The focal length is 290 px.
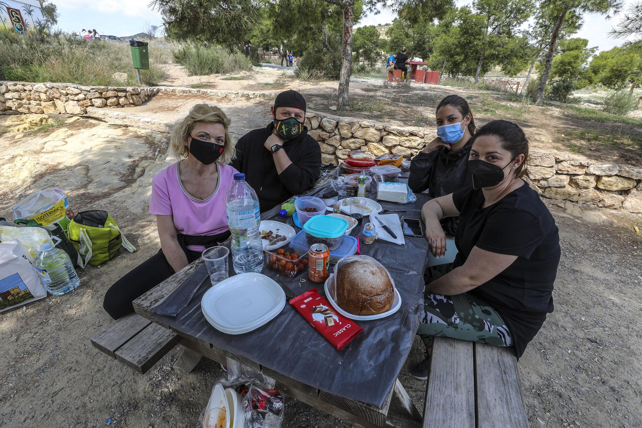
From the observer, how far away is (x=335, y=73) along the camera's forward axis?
14.8m

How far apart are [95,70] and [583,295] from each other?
14399 mm

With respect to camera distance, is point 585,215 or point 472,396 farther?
point 585,215

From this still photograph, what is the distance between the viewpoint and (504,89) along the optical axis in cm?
1822

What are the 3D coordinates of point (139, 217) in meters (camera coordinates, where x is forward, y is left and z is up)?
(4.61, 2.93, -0.06)

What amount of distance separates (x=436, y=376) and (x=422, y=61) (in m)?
20.6

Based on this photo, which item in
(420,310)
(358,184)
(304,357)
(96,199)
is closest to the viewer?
(304,357)

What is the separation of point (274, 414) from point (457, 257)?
65.2 inches

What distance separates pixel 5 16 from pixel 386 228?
2963 cm

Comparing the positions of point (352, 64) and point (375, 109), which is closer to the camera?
point (375, 109)

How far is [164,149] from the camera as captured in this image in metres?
6.99

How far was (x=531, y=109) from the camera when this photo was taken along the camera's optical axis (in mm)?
10695

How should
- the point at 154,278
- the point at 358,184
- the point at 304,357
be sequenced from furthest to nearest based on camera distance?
1. the point at 358,184
2. the point at 154,278
3. the point at 304,357

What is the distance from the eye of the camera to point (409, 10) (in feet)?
27.3

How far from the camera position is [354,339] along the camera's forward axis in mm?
1246

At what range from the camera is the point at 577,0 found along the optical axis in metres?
10.3

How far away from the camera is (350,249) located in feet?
5.95

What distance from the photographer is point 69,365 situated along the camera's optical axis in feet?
7.72

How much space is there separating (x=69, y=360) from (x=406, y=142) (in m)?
6.10

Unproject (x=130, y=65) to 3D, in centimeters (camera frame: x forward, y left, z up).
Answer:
(1310, 874, 683)

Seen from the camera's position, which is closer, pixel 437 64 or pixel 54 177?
pixel 54 177

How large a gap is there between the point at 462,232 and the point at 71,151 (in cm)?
880

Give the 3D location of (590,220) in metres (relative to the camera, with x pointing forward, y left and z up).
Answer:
(5.05, -4.78, -0.11)
